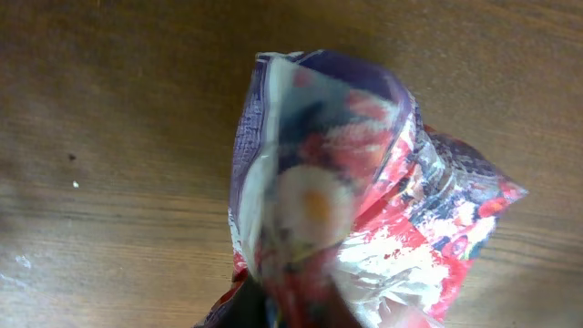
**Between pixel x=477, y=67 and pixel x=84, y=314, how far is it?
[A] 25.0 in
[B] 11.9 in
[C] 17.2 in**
[B] 11.9 in

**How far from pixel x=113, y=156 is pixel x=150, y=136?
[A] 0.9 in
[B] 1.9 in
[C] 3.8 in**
[A] 0.9 in

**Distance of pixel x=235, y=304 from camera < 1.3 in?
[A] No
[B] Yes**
[A] No

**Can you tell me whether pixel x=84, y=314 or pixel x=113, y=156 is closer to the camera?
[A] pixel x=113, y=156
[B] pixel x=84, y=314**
[A] pixel x=113, y=156

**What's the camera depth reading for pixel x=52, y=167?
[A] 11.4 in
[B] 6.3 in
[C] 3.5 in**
[B] 6.3 in

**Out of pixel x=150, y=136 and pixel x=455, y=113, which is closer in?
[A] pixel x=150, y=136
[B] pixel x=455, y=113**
[A] pixel x=150, y=136

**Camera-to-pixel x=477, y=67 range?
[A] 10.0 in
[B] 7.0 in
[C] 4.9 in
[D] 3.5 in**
[B] 7.0 in

